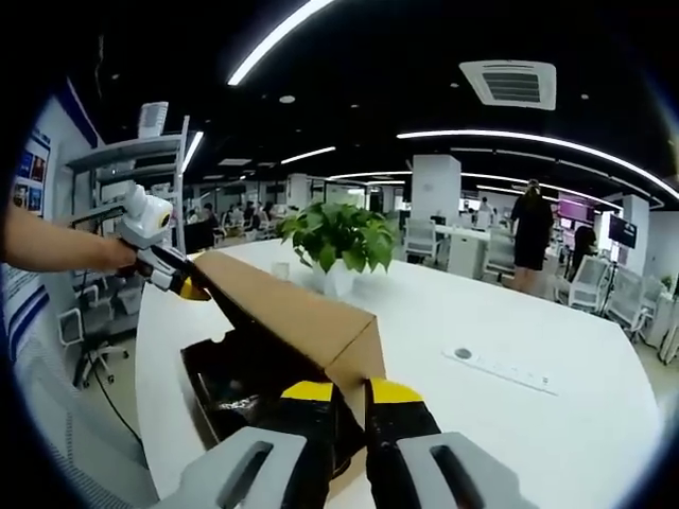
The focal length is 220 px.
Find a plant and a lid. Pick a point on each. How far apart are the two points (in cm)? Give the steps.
Plant: at (340, 243), depth ≈ 64.0 cm
Lid: at (286, 313), depth ≈ 13.0 cm
Difference across the image ≈ 10.9 cm
Depth difference = 64.0 - 13.0 = 51.0 cm
Straight-line distance = √(difference across the image² + depth difference²) = √(10.9² + 51.0²) = 52.2 cm
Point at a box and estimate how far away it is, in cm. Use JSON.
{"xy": [202, 387], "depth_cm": 25.2}
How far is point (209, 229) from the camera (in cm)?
238.9
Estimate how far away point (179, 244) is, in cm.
159.7
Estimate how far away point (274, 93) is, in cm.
218.0
